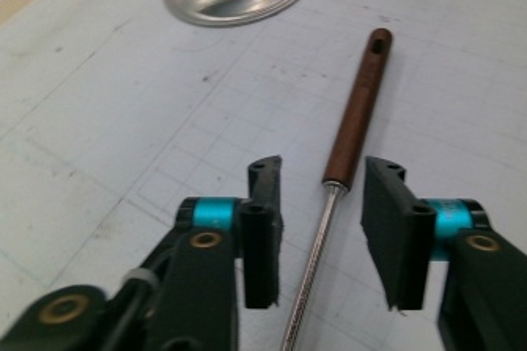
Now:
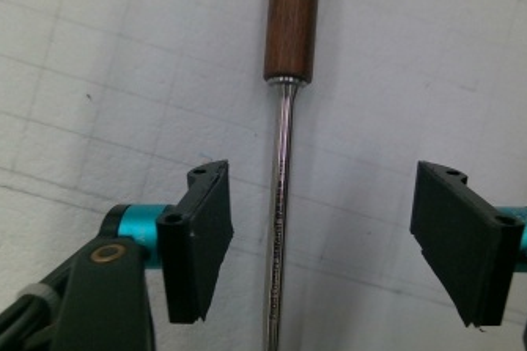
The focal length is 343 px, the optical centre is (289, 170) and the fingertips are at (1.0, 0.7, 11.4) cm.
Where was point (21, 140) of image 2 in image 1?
[174, 195]
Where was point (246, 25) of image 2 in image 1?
[319, 155]
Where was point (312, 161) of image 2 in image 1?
[344, 243]
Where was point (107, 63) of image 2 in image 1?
[235, 163]
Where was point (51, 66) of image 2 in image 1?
[205, 160]
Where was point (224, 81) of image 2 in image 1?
[298, 183]
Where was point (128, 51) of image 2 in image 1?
[248, 158]
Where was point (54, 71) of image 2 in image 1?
[206, 162]
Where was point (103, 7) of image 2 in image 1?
[243, 135]
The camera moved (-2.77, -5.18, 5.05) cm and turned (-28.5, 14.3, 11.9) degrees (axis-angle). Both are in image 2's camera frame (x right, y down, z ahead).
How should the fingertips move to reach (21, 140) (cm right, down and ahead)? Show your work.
Match in image 1: (174, 195)
Lens distortion: small
With the camera's turn undone = (174, 195) rotated by (28.5, -14.3, -11.9) degrees = (42, 47)
Parallax in y = 47 - 140 = -93 px
Pixels from centre = 47 - 170 = -123 px
Depth = (focal length * move down - pixels from centre * move ahead) / parallax = (343 * (-5.18) - (-123) * 5.05) / (-93) = (-1776.74 - (-621.15)) / (-93) = -1155.59 / (-93) = 12.4 cm
Right of the camera = (x - centre x) * depth / focal length = (21 - 289) * 12.4 / 343 = -9.7 cm
Down from the camera = (y - centre y) * depth / focal length = (140 - 170) * 12.4 / 343 = -1.1 cm
Offset = (right, down, depth) - fingertips = (-9.7, -1.1, 12.4) - (1.0, 0.7, 11.4) = (-10.7, -1.8, 1.0) cm
Would the fingertips close on that exact spot? no
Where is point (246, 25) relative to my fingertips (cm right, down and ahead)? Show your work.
Match in image 1: (319, 155)
Lens distortion: small
With the camera's turn undone = (319, 155) rotated by (28.5, -14.3, -11.9) degrees = (204, -35)
Parallax in y = -35 - 25 = -60 px
Pixels from centre = -35 - 170 = -205 px
Depth = (focal length * move down - pixels from centre * move ahead) / parallax = (343 * (-5.18) - (-205) * 5.05) / (-60) = (-1776.74 - (-1035.25)) / (-60) = -741.49 / (-60) = 12.4 cm
Right of the camera = (x - centre x) * depth / focal length = (246 - 289) * 12.4 / 343 = -1.6 cm
Down from the camera = (y - centre y) * depth / focal length = (25 - 170) * 12.4 / 343 = -5.2 cm
Offset = (right, down, depth) - fingertips = (-1.6, -5.2, 12.4) - (1.0, 0.7, 11.4) = (-2.6, -5.9, 1.0) cm
Would the fingertips close on that exact spot? no
